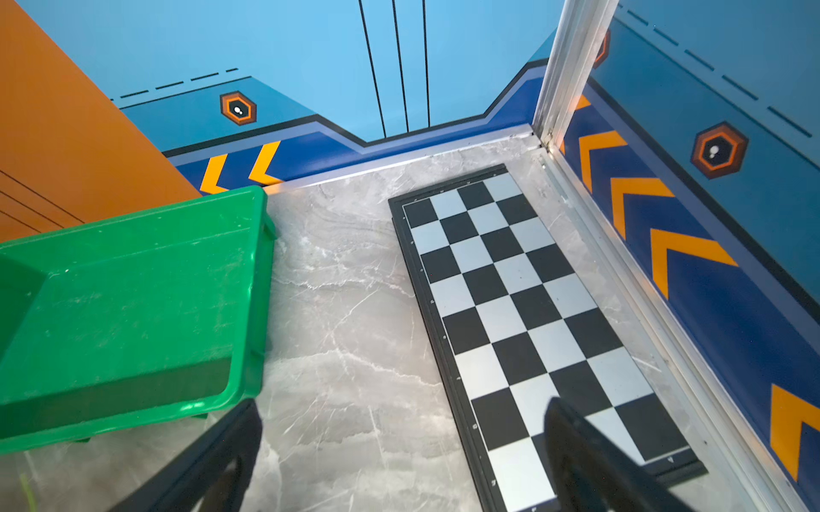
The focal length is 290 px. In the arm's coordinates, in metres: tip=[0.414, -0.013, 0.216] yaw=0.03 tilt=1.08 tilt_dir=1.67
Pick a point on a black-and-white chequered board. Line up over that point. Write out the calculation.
Black-and-white chequered board: pixel (511, 287)
Spot straight below the gripper: (432, 447)
Offset right in the image ~ 0.087 m
Offset up in the image ~ 0.125 m
Image right, in the arm's axes = (cos(yaw), sin(yaw)) = (cos(0.03), sin(0.03)) = (1.000, 0.030)
Image up, in the arm's axes = (-sin(yaw), cos(yaw)) = (-0.030, 1.000)
Move = offset right * image right + offset up * image up = 0.087 * (1.000, 0.030) + 0.125 * (-0.030, 1.000) = (0.083, 0.128) m
Goal = tip + move = (0.414, -0.013) + (0.083, 0.128) = (0.497, 0.115) m
Distance to move = sqrt(0.083**2 + 0.128**2) = 0.153 m
Lined up before moving (within 0.02 m)? 0.153 >= 0.02, so no
